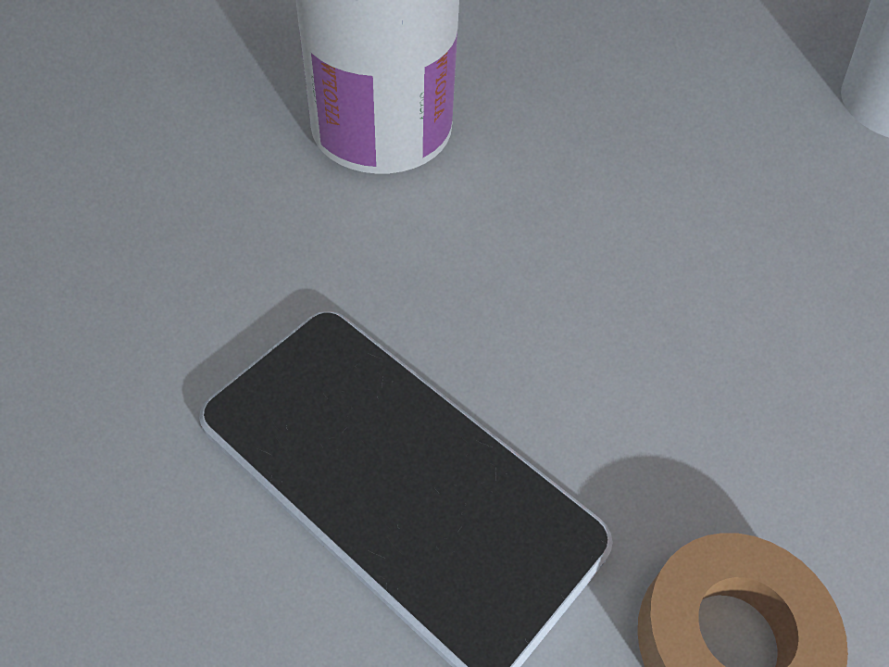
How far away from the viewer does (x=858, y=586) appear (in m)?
0.304

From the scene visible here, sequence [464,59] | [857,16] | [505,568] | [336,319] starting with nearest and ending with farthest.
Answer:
[505,568]
[336,319]
[464,59]
[857,16]

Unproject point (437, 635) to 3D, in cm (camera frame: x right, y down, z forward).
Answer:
(-0.2, 9.9, 28.1)

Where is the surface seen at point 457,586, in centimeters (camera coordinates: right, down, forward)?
(0.5, 8.6, 29.0)

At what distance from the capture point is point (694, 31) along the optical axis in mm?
484

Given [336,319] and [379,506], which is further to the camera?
[336,319]

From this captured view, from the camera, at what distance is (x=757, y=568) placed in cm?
28.7

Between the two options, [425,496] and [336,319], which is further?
[336,319]

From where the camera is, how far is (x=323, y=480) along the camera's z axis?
31.0 centimetres

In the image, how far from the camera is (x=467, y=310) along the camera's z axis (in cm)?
36.6

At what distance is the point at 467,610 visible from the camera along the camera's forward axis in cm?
28.6

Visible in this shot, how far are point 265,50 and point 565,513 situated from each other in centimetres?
30.0

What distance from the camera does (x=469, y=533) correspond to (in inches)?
11.85

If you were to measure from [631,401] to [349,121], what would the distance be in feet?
0.565

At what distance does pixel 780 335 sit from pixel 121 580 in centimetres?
27.7

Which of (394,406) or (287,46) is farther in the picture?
(287,46)

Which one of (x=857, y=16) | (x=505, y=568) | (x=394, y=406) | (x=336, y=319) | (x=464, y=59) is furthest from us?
(x=857, y=16)

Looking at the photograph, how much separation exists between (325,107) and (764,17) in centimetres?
27.5

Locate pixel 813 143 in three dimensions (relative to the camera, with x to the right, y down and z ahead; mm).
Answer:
(187, -97, 435)

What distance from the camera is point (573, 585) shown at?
11.49 inches

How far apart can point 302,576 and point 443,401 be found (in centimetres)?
8.3

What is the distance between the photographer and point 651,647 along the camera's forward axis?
0.905ft

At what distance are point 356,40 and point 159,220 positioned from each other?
0.406 feet
